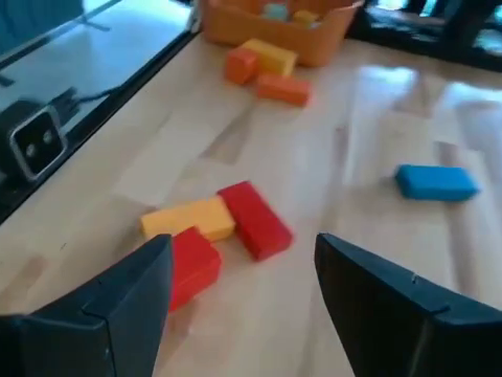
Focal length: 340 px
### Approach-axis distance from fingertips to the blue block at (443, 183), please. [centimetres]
17.6 centimetres

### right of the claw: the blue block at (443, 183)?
yep

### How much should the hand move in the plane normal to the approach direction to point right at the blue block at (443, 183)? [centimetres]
18.1 centimetres to the right; 4.1 centimetres down

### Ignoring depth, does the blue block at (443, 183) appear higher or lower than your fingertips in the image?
higher

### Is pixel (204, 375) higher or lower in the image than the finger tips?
lower

